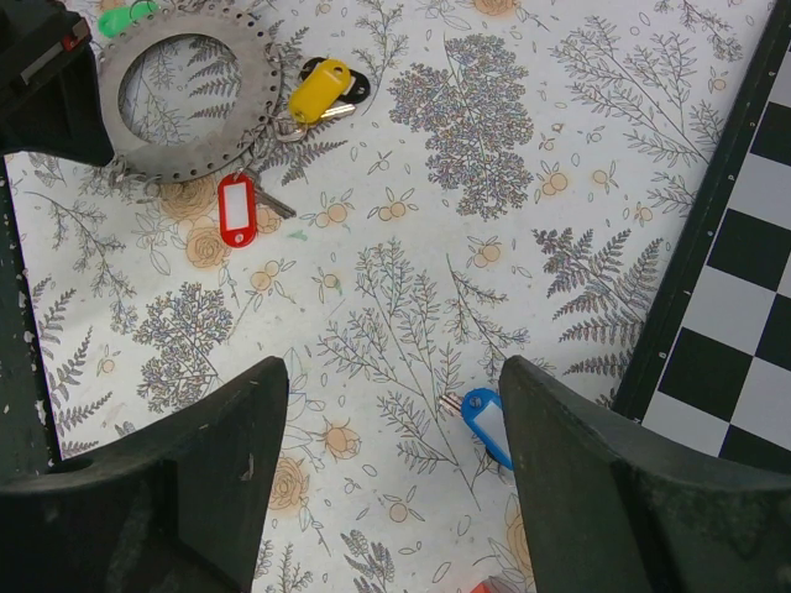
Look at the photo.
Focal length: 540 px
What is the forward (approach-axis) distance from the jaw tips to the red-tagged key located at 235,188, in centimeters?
18.6cm
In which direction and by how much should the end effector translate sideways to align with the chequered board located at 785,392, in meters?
Right by 0.186m
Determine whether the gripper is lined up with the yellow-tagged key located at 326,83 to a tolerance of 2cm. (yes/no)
No
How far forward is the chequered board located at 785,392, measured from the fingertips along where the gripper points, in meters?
0.047m
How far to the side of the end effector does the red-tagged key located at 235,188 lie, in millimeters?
Left by 99mm
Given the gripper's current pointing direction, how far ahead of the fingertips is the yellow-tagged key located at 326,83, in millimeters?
233mm
